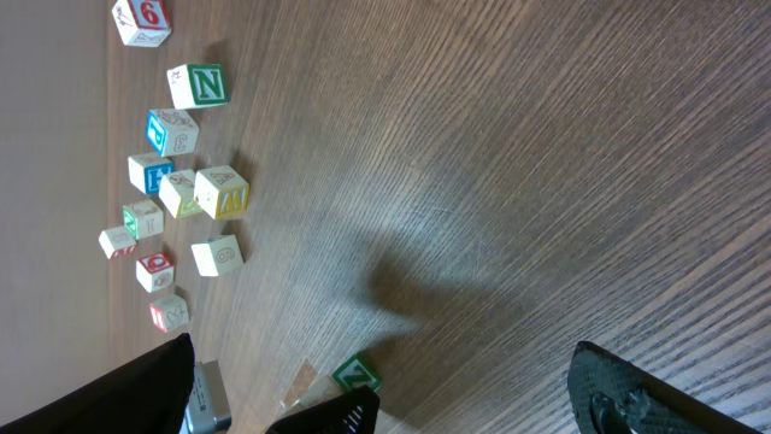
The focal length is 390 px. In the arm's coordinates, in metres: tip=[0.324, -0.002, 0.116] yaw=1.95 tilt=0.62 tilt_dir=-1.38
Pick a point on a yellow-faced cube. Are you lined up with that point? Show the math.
Yellow-faced cube: at (221, 192)
Spot straight below the gripper: (531, 221)
Gap right in the image ~ -0.228 m
Gap up in the image ~ -0.015 m, after correcting for the viewing angle (in raw pixels, the point is above the landing spot)
Image right, in the arm's axes = (cos(yaw), sin(yaw)) = (cos(1.95), sin(1.95)) = (-0.370, 0.929)
Image up, in the arm's axes = (-sin(yaw), cos(yaw)) = (-0.929, -0.370)
Move = gap right * image right + gap up * image up = -0.228 * (-0.370, 0.929) + (-0.015) * (-0.929, -0.370) = (0.098, -0.206) m
New position = tip + move = (0.324, -0.002) + (0.098, -0.206) = (0.422, -0.208) m
Distance to move = sqrt(0.098**2 + (-0.206)**2) = 0.228 m
Lined up (within 0.02 m)? 0.228 >= 0.02, so no
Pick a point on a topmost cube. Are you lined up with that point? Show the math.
Topmost cube: at (146, 35)
Spot straight below the gripper: (531, 221)
Gap right in the image ~ -0.323 m
Gap up in the image ~ 0.105 m
Image right, in the arm's axes = (cos(yaw), sin(yaw)) = (cos(1.95), sin(1.95)) = (-0.370, 0.929)
Image up, in the arm's axes = (-sin(yaw), cos(yaw)) = (-0.929, -0.370)
Move = gap right * image right + gap up * image up = -0.323 * (-0.370, 0.929) + 0.105 * (-0.929, -0.370) = (0.022, -0.339) m
New position = tip + move = (0.324, -0.002) + (0.022, -0.339) = (0.346, -0.341) m
Distance to move = sqrt(0.022**2 + (-0.339)**2) = 0.340 m
Lined up (within 0.02 m)? 0.340 >= 0.02, so no
